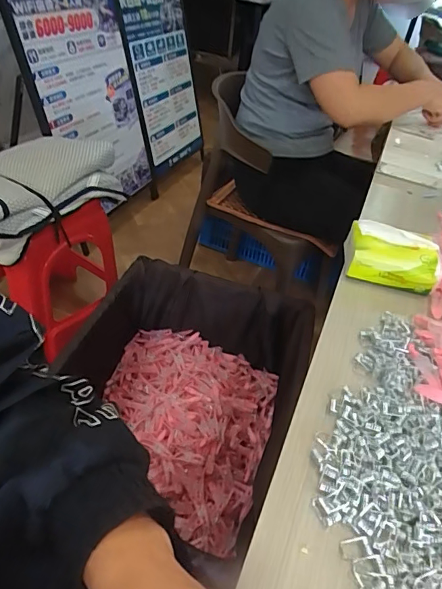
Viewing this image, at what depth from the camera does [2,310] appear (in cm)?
35.3

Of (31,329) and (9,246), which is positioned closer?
(31,329)

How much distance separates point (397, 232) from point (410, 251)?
30 millimetres

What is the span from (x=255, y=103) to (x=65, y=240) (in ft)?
1.88

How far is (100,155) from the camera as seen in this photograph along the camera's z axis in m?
1.24

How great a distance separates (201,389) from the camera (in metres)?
1.15

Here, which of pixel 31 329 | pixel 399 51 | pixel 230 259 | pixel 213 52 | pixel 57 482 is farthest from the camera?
pixel 213 52

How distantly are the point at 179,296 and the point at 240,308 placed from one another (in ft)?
0.53

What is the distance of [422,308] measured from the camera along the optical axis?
1.951ft

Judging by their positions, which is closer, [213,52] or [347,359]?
[347,359]

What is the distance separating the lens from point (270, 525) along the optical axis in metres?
0.35

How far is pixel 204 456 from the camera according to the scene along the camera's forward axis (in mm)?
1041

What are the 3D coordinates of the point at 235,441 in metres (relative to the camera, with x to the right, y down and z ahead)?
(0.035, 0.356, 1.107)

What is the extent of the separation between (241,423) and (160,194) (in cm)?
121.2

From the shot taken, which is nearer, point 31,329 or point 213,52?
point 31,329

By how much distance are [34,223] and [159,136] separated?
1027 millimetres

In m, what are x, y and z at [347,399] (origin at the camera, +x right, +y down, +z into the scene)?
(0.124, 0.103, 0.447)

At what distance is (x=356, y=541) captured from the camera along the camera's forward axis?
343 millimetres

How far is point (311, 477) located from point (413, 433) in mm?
107

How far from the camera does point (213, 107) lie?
262.3 centimetres

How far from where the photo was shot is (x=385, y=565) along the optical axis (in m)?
0.33

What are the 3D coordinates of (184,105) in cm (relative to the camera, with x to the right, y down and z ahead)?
(-15.5, -81.5, 198.8)

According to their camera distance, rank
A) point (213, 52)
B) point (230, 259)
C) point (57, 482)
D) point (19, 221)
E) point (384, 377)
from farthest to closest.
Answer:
point (213, 52)
point (230, 259)
point (19, 221)
point (384, 377)
point (57, 482)
